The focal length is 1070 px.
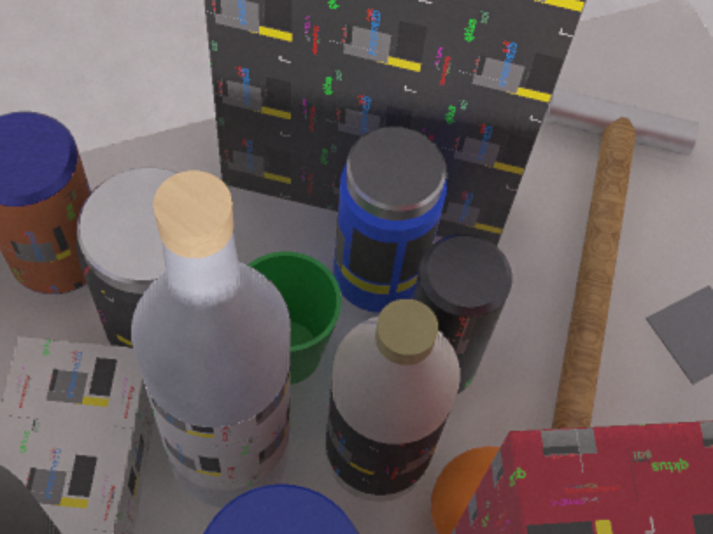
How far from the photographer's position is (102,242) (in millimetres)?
606

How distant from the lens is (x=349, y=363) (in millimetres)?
558

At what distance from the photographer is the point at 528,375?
0.720 metres

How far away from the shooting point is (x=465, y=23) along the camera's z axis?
573 mm

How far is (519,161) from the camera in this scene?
2.188ft

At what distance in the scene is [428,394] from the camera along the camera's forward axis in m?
0.549

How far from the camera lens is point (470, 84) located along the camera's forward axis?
615 mm

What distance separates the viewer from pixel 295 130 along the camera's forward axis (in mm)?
696
